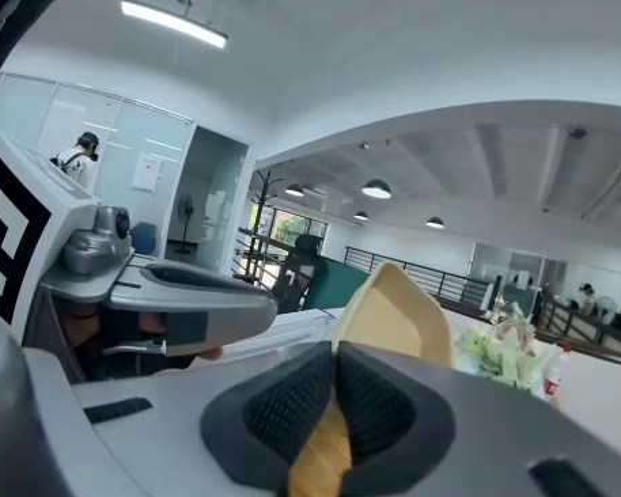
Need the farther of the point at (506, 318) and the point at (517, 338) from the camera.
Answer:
the point at (506, 318)
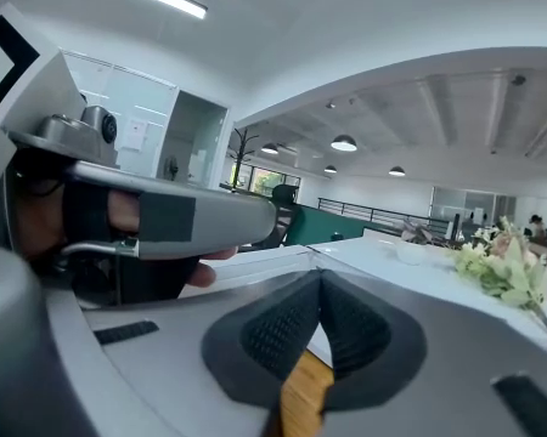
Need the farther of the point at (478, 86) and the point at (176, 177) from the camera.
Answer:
the point at (176, 177)
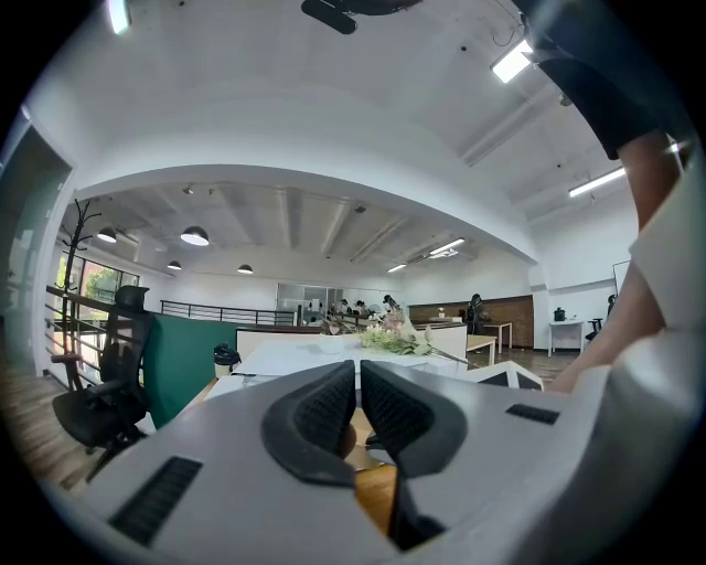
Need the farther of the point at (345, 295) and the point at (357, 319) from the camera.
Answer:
the point at (345, 295)
